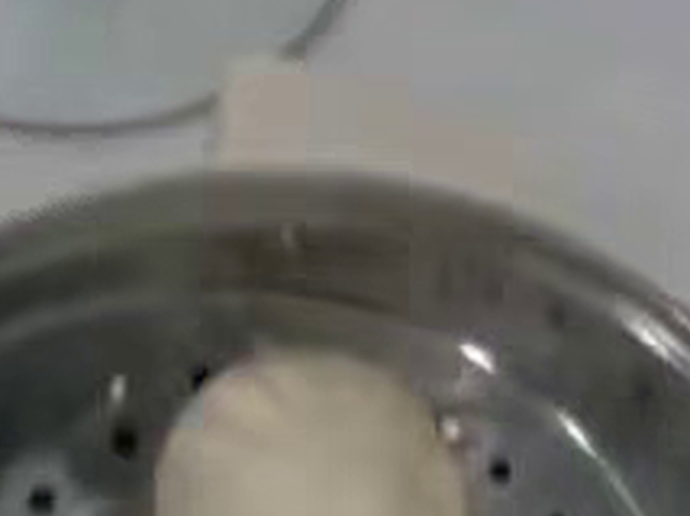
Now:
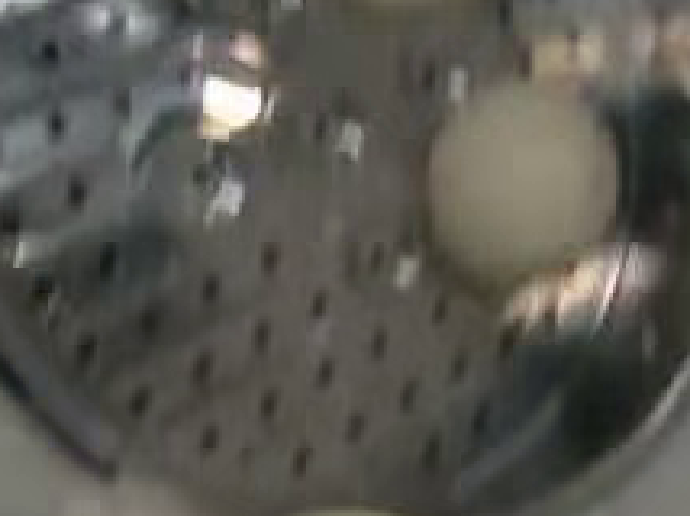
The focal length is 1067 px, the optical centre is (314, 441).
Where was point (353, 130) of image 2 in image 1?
out of view
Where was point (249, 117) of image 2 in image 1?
out of view
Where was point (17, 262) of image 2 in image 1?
out of view
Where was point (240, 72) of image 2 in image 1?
out of view
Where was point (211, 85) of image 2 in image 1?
out of view
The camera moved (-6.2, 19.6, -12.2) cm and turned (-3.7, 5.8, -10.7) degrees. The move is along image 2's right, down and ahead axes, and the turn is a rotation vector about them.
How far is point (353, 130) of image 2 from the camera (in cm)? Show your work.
In image 1: out of view, so can't triangulate
Depth by eye ≈ 39.3 cm
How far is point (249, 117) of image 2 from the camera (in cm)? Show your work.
In image 1: out of view, so can't triangulate
Depth by eye ≈ 37.7 cm
